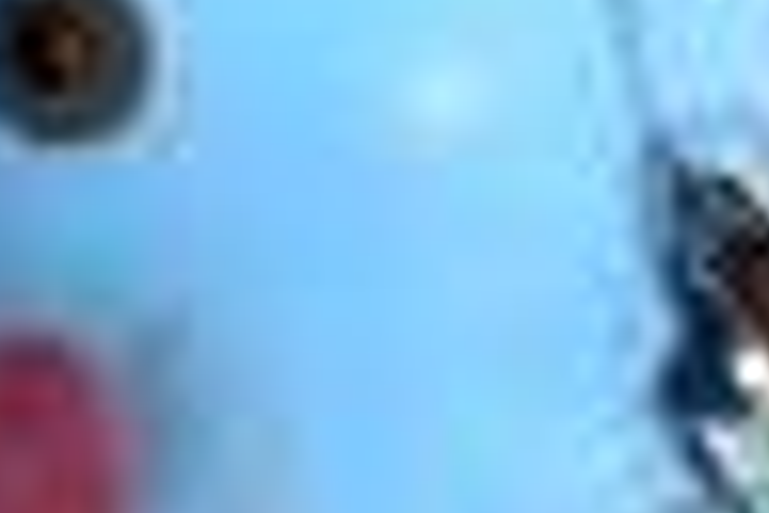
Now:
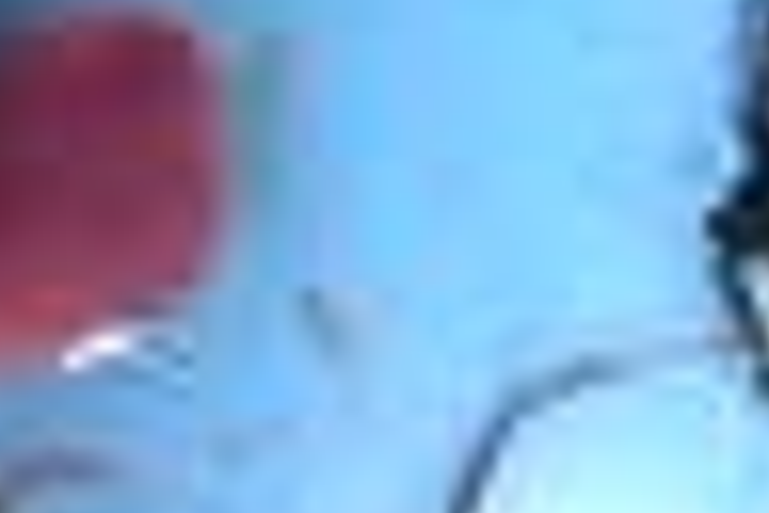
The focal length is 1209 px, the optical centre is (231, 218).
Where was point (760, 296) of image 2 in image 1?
[720, 453]
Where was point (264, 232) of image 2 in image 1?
[198, 501]
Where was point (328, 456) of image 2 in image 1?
out of view
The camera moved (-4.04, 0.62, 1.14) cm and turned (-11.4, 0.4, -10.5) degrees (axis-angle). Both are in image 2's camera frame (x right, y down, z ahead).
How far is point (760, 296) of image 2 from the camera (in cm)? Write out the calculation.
Same point in image 1: (720, 453)
Lens distortion: too large to triangulate
Depth ~ 56.4 cm
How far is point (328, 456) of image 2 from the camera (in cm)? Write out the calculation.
Same point in image 1: out of view, so can't triangulate
Depth ~ 45.1 cm
